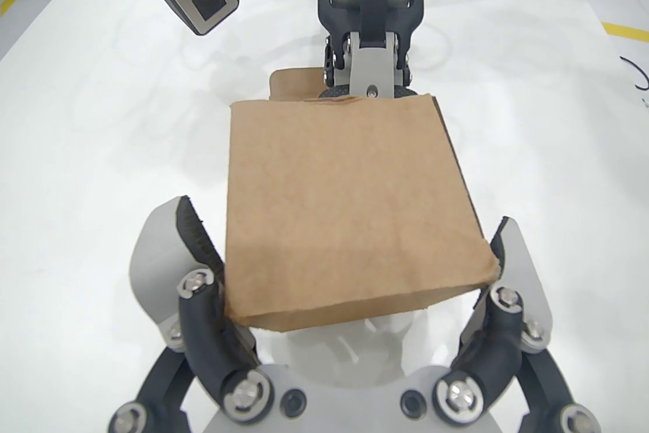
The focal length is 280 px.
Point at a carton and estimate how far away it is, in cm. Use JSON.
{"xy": [344, 202], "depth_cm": 9.3}
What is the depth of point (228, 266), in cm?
8.2
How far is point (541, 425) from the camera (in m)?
0.065
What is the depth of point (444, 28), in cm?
27.4
